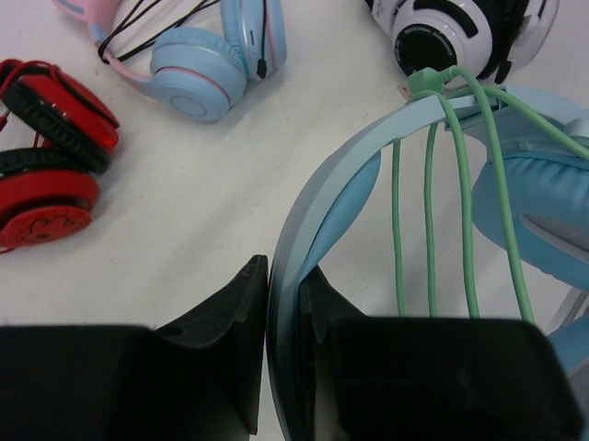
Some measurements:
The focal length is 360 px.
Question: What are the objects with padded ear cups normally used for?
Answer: Listening to audio

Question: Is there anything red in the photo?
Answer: Yes, there is something red on the left side.

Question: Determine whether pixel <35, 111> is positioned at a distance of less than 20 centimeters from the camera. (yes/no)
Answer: no

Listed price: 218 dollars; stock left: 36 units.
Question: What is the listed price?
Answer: 218 dollars

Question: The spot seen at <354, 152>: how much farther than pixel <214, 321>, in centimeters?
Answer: 3.7 centimeters

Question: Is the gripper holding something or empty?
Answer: The gripper is holding a light blue headband between its fingers.

